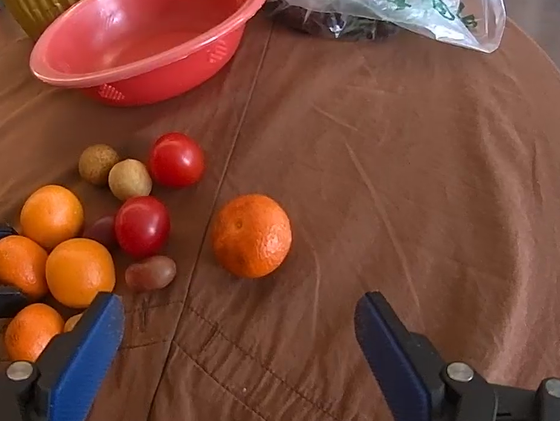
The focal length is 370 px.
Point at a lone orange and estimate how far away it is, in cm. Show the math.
Pixel: (251, 235)
Edges: (251, 194), (251, 278)
Apparent size = 278 − 194 = 84 px
Real size ≈ 3.8 cm
Depth = focal length × real size ÷ apparent size = 370 × 3.8 ÷ 84 = 16.7 cm
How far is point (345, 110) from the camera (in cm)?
22.6
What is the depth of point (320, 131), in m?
0.22
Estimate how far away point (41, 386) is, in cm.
6.5
